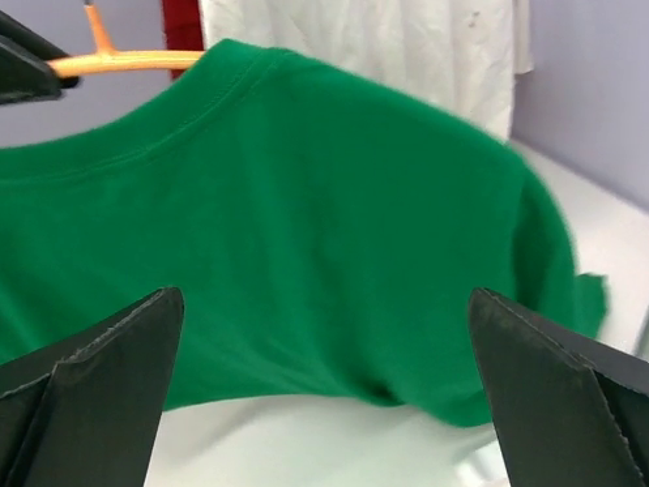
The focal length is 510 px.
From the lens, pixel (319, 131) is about 0.229m away.
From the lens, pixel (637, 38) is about 0.523m away.
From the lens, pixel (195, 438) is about 0.504m away.
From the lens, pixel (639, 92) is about 0.550m away.
